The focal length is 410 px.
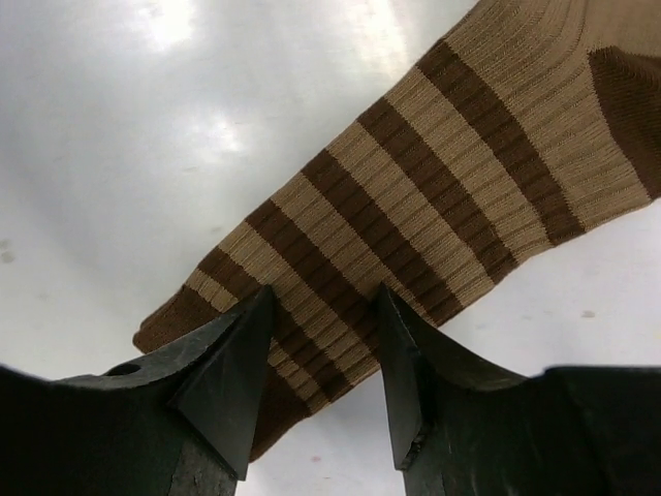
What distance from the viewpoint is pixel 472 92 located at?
0.127 meters

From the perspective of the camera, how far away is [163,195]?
14.4 cm

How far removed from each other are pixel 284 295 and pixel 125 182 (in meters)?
0.069

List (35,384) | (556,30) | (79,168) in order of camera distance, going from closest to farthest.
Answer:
(35,384)
(556,30)
(79,168)

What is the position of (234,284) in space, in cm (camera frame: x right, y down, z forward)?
(-3.8, 1.4, 14.6)

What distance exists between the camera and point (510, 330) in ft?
0.500

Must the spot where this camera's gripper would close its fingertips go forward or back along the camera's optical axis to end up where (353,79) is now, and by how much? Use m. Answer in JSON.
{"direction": "back", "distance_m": 0.019}

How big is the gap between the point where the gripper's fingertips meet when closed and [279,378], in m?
0.036

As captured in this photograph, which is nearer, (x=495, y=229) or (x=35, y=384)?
(x=35, y=384)

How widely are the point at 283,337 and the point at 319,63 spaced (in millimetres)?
95

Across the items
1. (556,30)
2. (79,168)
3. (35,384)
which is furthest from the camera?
(79,168)

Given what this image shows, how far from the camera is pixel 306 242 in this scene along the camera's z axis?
141 mm

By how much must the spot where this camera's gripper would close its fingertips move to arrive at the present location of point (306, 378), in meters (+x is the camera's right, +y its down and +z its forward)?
(-0.007, 0.032, 0.004)

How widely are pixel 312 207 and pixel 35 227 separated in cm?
10.6

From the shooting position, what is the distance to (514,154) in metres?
0.132

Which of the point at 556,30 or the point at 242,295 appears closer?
the point at 556,30

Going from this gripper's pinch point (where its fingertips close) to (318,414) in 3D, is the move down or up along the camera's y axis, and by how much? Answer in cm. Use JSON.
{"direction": "down", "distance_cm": 5.1}

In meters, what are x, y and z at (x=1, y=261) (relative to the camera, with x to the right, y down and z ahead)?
(-0.131, 0.006, 0.155)

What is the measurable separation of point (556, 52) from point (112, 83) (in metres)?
0.143

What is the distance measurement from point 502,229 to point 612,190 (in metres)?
0.038

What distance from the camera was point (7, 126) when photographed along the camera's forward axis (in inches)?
5.52

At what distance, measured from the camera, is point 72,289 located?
15.7 centimetres

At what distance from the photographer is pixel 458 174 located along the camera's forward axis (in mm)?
134

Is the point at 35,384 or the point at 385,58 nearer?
the point at 35,384

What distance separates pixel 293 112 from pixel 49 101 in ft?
0.276

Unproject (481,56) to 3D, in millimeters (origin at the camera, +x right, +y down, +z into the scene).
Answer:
(44, -59, 124)

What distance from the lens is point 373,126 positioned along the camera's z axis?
132 mm
